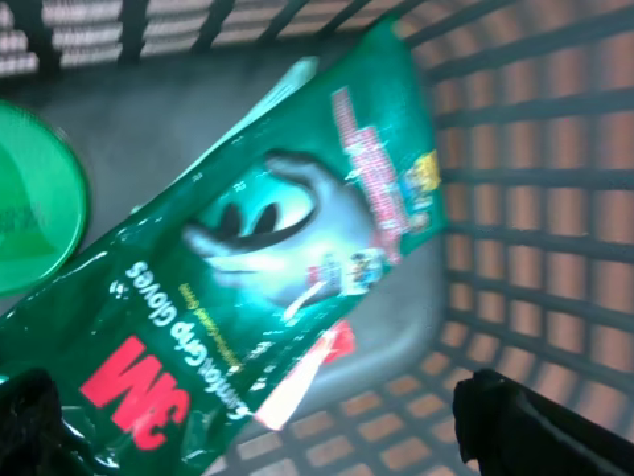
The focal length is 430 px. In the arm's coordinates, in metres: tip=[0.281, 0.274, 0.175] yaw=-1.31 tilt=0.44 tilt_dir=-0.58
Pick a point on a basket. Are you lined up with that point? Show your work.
Basket: at (540, 296)
Where the gripper would land: (187, 279)
Offset right in the image ~ 0.193 m
Offset up in the image ~ -0.021 m
Image right, in the arm's axes = (cos(yaw), sin(yaw)) = (cos(-1.31), sin(-1.31)) = (0.258, -0.966)
Image up, in the arm's axes = (-sin(yaw), cos(yaw)) = (0.966, 0.258)
Move = offset right * image right + offset up * image up = 0.193 * (0.258, -0.966) + (-0.021) * (0.966, 0.258) = (0.030, -0.192) m
Goal = tip + move = (0.281, 0.274) + (0.030, -0.192) = (0.311, 0.082) m
Distance to move = sqrt(0.030**2 + (-0.192)**2) = 0.194 m
Lined up (within 0.02 m)? 0.194 >= 0.02, so no
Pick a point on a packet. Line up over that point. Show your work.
Packet: at (171, 325)
Where the gripper would land: (187, 279)
Offset right in the image ~ -0.008 m
Offset up in the image ~ -0.021 m
Image right, in the arm's axes = (cos(yaw), sin(yaw)) = (cos(-1.31), sin(-1.31)) = (0.258, -0.966)
Image up, in the arm's axes = (-sin(yaw), cos(yaw)) = (0.966, 0.258)
Move = offset right * image right + offset up * image up = -0.008 * (0.258, -0.966) + (-0.021) * (0.966, 0.258) = (-0.022, 0.002) m
Goal = tip + move = (0.281, 0.274) + (-0.022, 0.002) = (0.259, 0.276) m
Distance to move = sqrt((-0.022)**2 + 0.002**2) = 0.022 m
Already lined up (within 0.02 m)? 0.022 >= 0.02, so no
